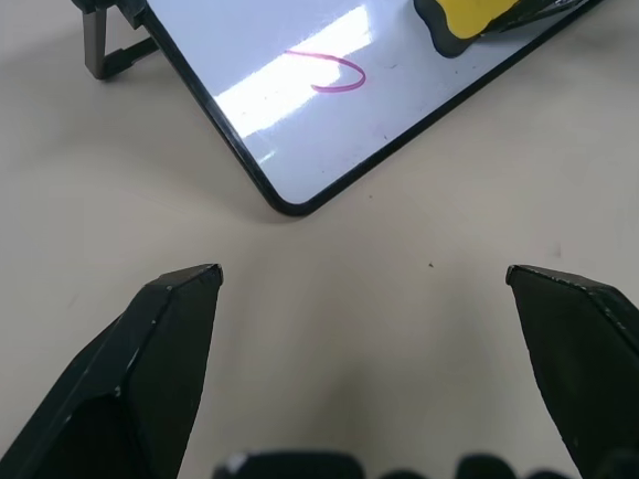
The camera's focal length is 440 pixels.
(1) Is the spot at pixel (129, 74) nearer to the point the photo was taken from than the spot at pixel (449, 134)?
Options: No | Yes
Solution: No
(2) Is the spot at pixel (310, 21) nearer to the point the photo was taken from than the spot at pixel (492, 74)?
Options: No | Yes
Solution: Yes
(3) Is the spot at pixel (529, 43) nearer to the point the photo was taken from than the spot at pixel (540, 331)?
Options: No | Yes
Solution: No
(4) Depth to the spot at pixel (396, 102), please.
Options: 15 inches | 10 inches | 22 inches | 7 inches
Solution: 7 inches
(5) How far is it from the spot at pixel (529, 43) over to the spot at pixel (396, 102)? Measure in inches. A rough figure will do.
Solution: 3 inches
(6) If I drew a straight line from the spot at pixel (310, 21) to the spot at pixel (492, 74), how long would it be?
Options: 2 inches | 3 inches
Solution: 3 inches
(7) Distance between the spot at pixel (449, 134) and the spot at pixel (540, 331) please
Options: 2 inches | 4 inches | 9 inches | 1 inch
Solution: 4 inches
